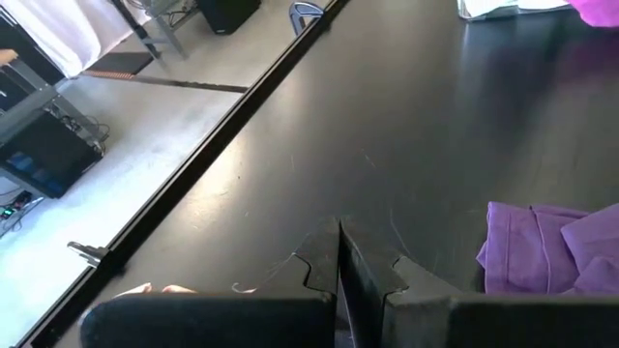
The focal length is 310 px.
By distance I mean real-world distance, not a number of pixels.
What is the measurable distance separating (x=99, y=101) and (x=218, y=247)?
3761mm

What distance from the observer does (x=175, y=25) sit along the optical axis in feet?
12.19

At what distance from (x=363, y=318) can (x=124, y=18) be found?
14.339 feet

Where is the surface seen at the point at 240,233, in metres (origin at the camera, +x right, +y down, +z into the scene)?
(-0.087, 0.069, 0.381)

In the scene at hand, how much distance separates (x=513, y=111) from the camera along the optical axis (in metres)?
0.36

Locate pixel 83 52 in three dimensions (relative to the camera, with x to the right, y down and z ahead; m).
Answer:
(-2.580, -1.406, 3.500)

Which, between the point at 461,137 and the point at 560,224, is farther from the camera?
the point at 461,137

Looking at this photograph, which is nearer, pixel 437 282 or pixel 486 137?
pixel 437 282

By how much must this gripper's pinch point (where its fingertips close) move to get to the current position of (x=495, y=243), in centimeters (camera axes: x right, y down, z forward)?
(13.3, 3.2, 13.2)

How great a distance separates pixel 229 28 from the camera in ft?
11.24

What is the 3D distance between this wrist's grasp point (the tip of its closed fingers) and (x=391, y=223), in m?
0.22

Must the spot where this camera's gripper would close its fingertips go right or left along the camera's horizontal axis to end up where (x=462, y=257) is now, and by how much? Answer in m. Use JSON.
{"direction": "right", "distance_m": 0.123}

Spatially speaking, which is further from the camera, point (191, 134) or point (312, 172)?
point (191, 134)

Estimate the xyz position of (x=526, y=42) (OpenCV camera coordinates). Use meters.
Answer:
(0.293, -0.184, 0.423)

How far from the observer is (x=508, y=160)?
1.048ft

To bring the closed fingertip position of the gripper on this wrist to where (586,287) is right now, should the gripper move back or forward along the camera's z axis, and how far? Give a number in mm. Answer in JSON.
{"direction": "forward", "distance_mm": 88}

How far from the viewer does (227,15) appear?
334.5 cm

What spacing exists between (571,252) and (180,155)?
219.1cm

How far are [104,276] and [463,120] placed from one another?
50.0cm

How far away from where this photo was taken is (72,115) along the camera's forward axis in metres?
2.44

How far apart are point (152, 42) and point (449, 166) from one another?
13.539 feet

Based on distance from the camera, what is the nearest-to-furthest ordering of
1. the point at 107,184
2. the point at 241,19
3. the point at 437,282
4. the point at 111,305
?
the point at 111,305 < the point at 437,282 < the point at 107,184 < the point at 241,19

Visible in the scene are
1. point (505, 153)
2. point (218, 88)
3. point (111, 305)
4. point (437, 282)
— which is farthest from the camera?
point (218, 88)

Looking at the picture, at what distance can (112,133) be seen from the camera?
270.2 cm

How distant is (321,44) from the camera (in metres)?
0.62

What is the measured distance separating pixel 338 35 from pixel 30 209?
9.299ft

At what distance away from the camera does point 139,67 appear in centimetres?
350.8
